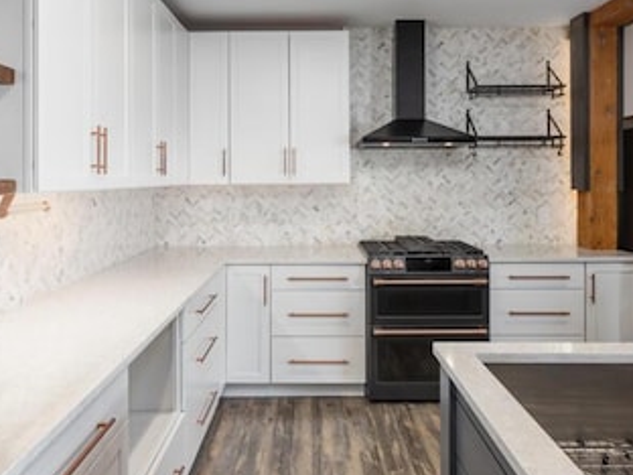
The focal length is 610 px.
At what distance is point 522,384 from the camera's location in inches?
62.8

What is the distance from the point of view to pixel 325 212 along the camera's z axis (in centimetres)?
429

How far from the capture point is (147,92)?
2843 millimetres

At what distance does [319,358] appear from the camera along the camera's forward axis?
377cm

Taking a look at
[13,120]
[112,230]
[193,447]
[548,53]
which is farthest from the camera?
[548,53]

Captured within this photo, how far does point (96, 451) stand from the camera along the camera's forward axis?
1.50m

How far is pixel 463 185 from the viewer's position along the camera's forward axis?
13.9ft

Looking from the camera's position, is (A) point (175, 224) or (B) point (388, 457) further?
(A) point (175, 224)

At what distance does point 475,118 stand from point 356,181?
0.93 m

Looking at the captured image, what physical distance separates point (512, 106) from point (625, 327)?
1596 mm

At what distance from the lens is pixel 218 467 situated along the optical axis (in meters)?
2.92

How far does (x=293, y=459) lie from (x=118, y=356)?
1.62 meters

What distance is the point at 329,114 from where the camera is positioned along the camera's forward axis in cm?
387

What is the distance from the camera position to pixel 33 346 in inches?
68.4

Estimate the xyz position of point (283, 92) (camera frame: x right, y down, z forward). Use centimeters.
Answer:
(-21, -93, 386)

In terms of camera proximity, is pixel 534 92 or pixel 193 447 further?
pixel 534 92

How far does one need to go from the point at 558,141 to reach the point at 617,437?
3.00 m

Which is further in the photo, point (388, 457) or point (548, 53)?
point (548, 53)

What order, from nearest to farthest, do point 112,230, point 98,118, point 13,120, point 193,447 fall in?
point 13,120, point 98,118, point 193,447, point 112,230

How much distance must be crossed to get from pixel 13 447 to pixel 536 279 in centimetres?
320

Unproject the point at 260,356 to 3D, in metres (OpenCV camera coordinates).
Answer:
(-0.34, 0.71, 3.76)

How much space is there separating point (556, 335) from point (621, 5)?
1.96m

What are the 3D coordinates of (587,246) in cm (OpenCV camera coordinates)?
(177, 5, 403)
